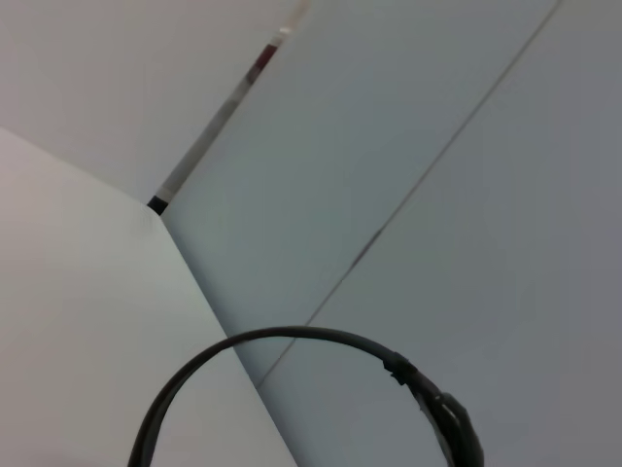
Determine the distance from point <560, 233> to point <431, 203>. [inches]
Estimated: 5.1 inches.
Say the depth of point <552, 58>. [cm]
Its depth is about 52.4 centimeters.
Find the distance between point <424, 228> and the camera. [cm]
Somewhere near 54.6 centimeters.
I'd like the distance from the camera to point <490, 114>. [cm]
Estimated at 54.7 centimeters.
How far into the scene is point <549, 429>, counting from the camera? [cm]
Approximately 39.8 centimeters.
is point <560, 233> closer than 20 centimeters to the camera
No.
